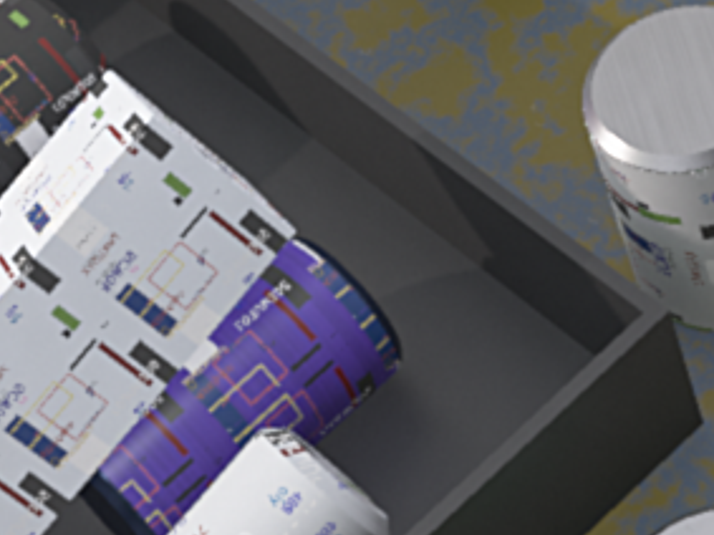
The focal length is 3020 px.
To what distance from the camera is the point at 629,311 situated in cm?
106.6

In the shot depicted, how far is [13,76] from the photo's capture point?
1193 millimetres

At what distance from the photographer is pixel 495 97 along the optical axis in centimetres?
122.3

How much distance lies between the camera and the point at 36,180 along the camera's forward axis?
1075 millimetres

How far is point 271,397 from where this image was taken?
1.095 meters
